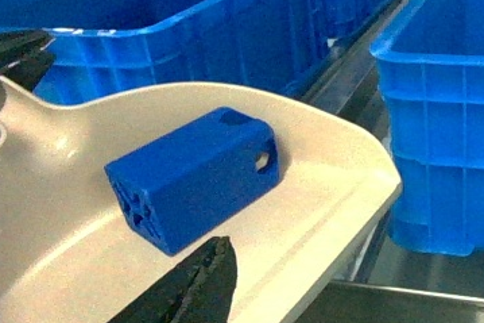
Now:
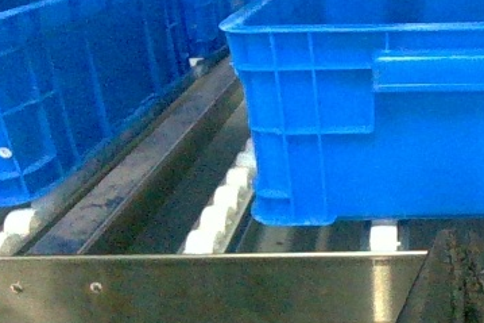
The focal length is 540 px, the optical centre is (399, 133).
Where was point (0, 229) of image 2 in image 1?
hidden
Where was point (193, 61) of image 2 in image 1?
[330, 42]
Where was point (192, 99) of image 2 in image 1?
[329, 90]
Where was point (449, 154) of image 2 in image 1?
out of view
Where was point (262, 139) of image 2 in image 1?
[404, 165]
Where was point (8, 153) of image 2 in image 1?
hidden
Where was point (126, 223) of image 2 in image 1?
hidden
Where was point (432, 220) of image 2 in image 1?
out of view
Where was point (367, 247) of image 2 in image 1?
out of view
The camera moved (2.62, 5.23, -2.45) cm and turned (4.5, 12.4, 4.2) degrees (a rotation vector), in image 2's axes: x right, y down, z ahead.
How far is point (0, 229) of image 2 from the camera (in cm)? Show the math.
Match in image 1: hidden, so can't triangulate
Estimated depth: about 47.4 cm
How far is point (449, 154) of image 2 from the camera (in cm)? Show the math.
Match in image 1: out of view, so can't triangulate
Estimated depth: about 40.6 cm
